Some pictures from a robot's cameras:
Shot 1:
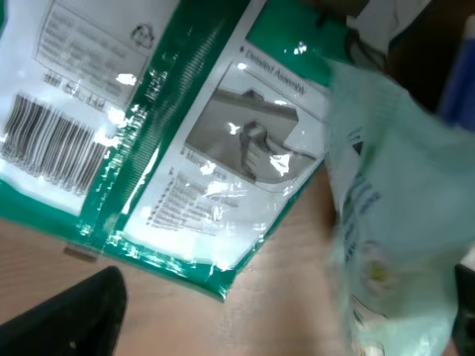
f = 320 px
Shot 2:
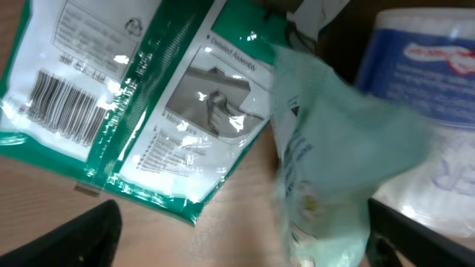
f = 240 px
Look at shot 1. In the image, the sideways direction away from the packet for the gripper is right.
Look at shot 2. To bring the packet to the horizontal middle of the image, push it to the right.
